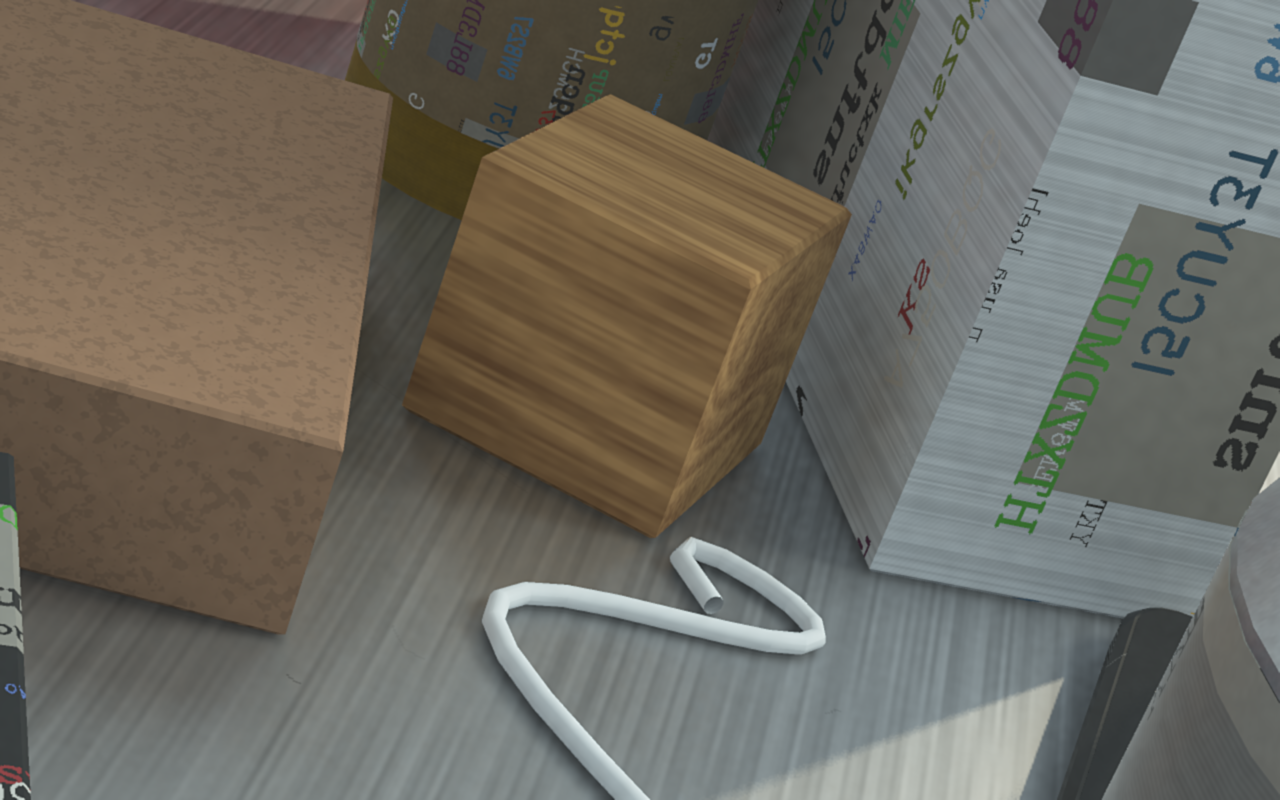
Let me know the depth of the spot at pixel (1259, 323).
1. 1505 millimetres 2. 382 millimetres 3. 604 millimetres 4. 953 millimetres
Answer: 2
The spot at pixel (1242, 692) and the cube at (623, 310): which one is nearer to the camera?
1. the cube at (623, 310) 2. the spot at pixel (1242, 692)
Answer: 2
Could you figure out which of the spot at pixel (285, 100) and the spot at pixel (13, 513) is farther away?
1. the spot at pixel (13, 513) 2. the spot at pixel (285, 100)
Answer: 2
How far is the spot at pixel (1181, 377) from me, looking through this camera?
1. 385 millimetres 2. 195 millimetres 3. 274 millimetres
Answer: 1
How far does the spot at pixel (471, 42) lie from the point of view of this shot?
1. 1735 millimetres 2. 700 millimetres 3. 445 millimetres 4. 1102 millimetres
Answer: 3
